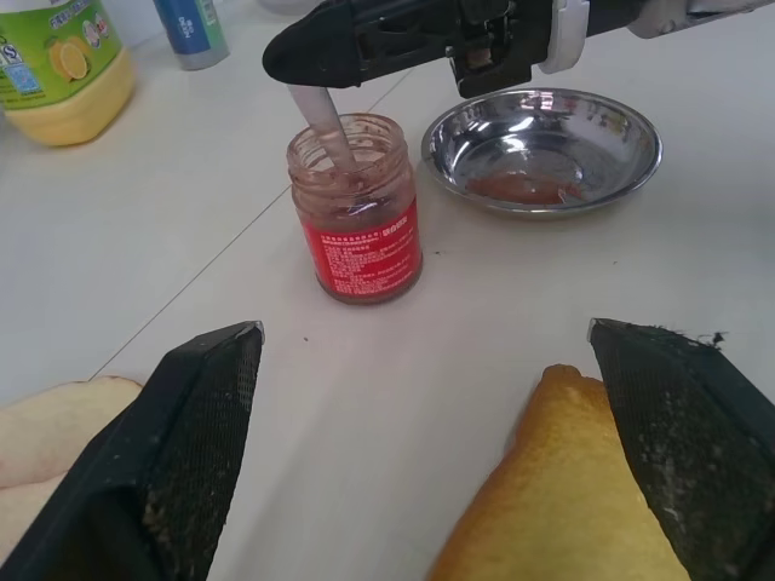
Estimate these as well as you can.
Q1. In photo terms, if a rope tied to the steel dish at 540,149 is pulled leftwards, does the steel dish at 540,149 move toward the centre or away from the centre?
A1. Toward the centre

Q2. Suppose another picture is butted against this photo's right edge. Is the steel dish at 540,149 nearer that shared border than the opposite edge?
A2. Yes

